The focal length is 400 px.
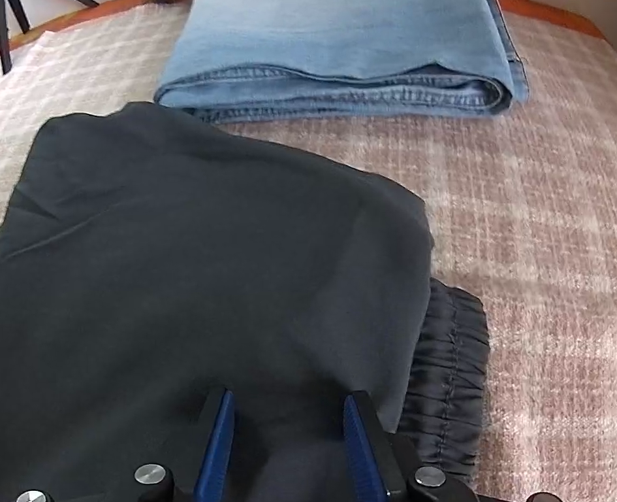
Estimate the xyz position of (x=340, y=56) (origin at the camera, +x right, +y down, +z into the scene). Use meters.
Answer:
(0.021, -0.120, 0.227)

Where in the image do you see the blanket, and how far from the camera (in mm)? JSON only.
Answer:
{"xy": [572, 233], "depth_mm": 190}

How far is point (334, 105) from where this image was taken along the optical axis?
22.4 cm

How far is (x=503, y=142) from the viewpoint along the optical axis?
0.227 m

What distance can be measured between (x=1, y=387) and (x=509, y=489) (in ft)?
0.751

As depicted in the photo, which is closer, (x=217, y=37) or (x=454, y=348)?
(x=454, y=348)

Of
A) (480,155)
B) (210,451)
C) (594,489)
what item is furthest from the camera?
(480,155)

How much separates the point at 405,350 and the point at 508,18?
381 millimetres

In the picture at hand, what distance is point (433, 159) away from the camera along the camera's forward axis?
22.1cm

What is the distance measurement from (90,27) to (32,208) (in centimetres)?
32.7

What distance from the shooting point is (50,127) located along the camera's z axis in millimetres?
216

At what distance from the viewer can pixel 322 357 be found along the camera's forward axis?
0.126 m

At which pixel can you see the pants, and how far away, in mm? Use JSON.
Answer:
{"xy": [182, 267], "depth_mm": 154}

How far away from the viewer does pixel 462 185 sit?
210 millimetres

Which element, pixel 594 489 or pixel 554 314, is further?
pixel 554 314

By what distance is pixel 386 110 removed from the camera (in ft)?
0.729

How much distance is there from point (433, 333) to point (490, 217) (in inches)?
3.71

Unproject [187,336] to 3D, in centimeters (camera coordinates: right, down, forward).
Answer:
(-4.3, 3.0, 13.7)

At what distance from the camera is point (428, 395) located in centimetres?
12.4
